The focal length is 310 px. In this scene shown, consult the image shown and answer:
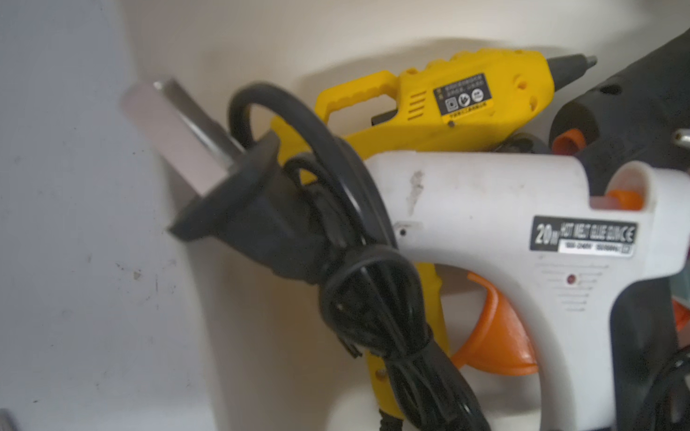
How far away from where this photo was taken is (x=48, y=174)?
5.96 inches

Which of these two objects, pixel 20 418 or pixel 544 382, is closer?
pixel 544 382

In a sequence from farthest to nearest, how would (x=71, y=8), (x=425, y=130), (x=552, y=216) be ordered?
(x=71, y=8) > (x=425, y=130) > (x=552, y=216)

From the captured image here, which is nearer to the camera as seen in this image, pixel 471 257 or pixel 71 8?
pixel 471 257

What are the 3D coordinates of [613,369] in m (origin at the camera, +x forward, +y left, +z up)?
(0.077, -0.079, -0.042)

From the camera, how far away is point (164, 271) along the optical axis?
0.14 meters

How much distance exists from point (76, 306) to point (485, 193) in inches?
6.45

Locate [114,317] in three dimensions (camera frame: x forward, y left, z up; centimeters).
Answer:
(14.2, 9.3, -4.0)

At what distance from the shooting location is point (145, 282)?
0.14 metres

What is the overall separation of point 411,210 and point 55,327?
15.4 centimetres

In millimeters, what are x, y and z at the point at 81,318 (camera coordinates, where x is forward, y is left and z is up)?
(143, 106, -40)

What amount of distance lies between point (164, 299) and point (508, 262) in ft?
0.45

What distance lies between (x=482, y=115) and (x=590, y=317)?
70 millimetres

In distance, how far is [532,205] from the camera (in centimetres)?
7.5

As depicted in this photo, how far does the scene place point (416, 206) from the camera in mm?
79

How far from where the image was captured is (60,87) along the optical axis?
15.5cm

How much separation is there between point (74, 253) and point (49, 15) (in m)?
0.09

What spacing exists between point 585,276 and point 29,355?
0.669 feet

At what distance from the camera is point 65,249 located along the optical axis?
0.15m

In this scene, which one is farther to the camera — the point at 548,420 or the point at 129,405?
the point at 129,405

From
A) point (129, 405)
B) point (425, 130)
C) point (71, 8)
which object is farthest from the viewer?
point (71, 8)

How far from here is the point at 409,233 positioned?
0.259 ft

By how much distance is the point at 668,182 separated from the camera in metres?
0.07
